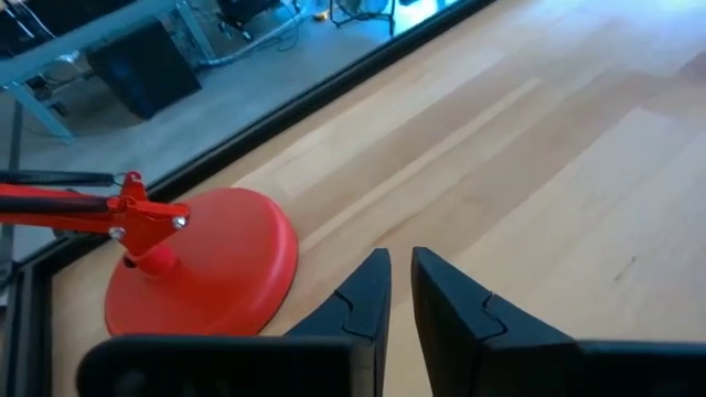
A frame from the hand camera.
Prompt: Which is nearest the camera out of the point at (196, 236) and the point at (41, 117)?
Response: point at (196, 236)

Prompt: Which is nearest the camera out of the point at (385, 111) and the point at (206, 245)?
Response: point at (206, 245)

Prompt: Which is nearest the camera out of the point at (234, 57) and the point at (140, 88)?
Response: point at (140, 88)

